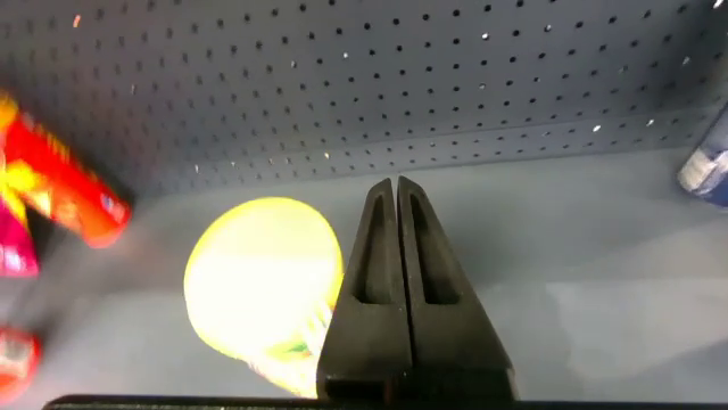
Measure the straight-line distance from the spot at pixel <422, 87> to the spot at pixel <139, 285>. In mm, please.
roughly 395mm
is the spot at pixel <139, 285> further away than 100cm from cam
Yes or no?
no
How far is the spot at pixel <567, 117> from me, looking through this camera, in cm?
roughly 40.6cm
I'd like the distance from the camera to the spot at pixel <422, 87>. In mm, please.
roughly 387mm
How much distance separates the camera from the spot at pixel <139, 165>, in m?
roughly 0.492m
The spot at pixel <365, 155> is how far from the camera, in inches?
roughly 18.2in
